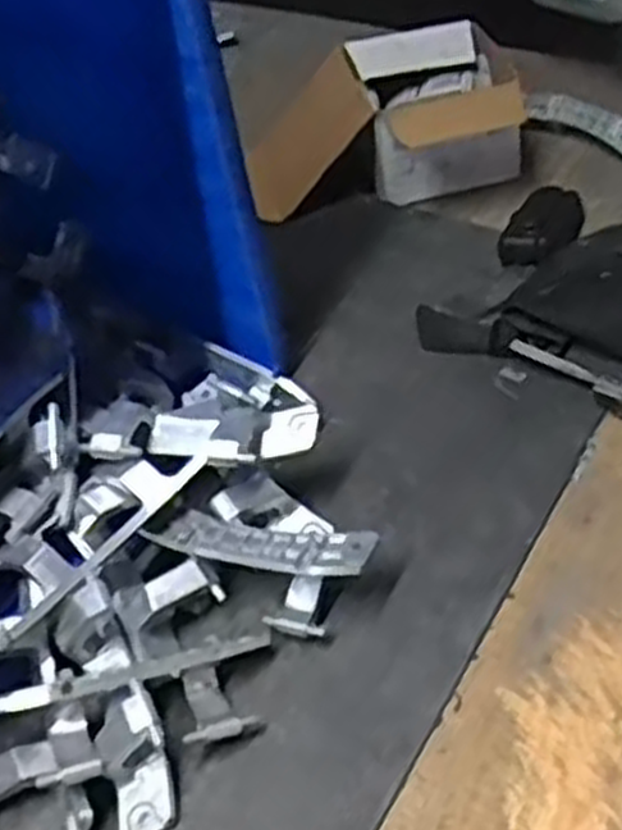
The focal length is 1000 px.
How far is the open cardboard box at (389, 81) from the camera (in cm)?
92.6
